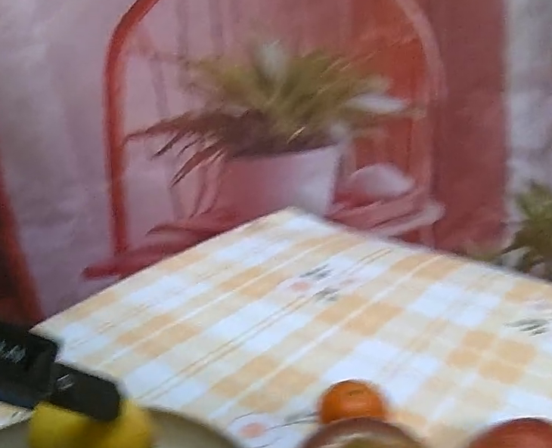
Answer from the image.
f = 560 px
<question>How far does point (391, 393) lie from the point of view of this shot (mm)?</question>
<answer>308mm, roughly.</answer>
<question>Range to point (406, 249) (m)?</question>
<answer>Estimated at 0.515m.</answer>
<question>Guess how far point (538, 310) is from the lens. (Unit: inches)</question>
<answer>15.1in, roughly.</answer>
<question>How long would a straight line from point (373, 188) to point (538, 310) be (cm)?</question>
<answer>Around 34.7cm.</answer>
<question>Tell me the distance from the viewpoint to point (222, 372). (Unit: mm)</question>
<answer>346mm.</answer>
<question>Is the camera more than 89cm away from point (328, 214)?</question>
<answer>no</answer>
